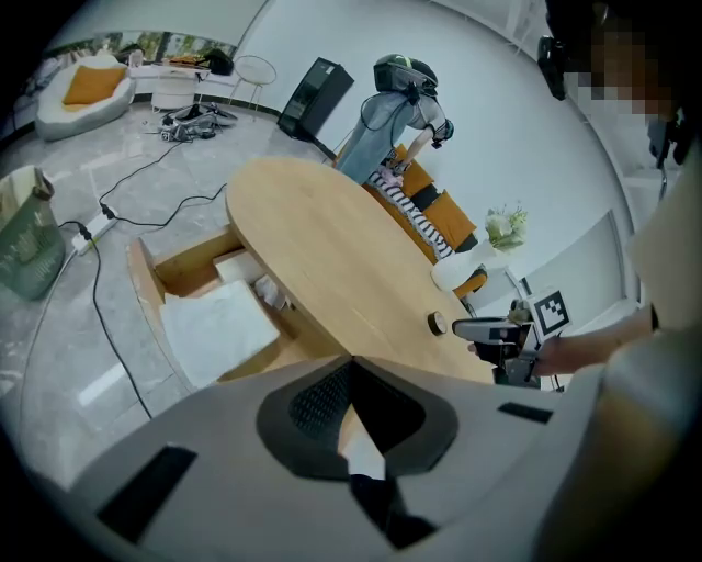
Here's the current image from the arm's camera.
<question>From the camera's viewpoint, is pixel (286, 257) closer in than pixel (404, 249)? Yes or no?</question>
<answer>yes</answer>
<question>Check which of pixel (302, 130) and pixel (448, 360) is farther from the camera.</question>
<answer>pixel (302, 130)</answer>
<question>Which has the larger distance to the camera, pixel (415, 267) or pixel (409, 307)?</question>
<answer>pixel (415, 267)</answer>
<question>How far is pixel (261, 226) from me, looking through this camera in cm?</question>
<answer>approx. 20.4 cm</answer>
<question>What's the straight distance from pixel (302, 130) over to pixel (261, 226) in cm?</question>
<answer>approx. 241.3 cm</answer>
